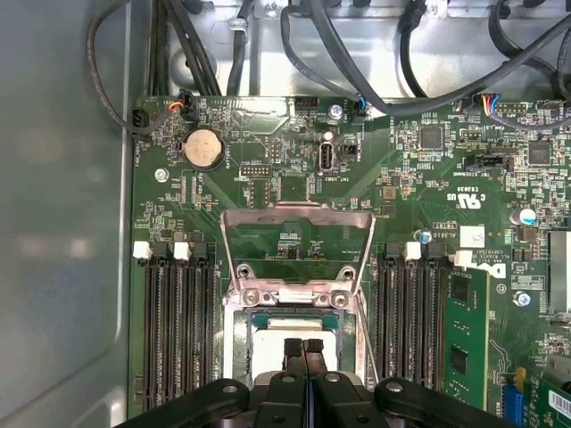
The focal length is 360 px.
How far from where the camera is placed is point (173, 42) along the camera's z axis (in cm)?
21.1

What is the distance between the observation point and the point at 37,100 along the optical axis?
12.3 cm

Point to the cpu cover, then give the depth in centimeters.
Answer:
(296,215), 18.8 centimeters

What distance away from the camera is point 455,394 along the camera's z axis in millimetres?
171

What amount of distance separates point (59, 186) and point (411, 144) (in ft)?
0.551

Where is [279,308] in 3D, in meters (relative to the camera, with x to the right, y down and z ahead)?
(-0.002, 0.048, 0.186)

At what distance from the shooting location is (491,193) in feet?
0.619

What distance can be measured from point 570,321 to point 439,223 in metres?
0.086

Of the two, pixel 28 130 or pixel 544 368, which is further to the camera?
pixel 544 368

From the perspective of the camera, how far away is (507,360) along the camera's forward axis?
186 mm

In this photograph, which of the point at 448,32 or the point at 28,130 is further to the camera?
the point at 448,32

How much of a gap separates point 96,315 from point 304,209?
11.4cm

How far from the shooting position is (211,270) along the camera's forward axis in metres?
0.189

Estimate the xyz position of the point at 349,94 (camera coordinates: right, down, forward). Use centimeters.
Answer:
(3.3, -6.1, 17.6)

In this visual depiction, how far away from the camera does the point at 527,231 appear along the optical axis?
18.4 cm

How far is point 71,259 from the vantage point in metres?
0.146

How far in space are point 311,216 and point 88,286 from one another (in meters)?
0.113

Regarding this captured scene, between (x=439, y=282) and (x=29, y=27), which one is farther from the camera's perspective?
(x=439, y=282)
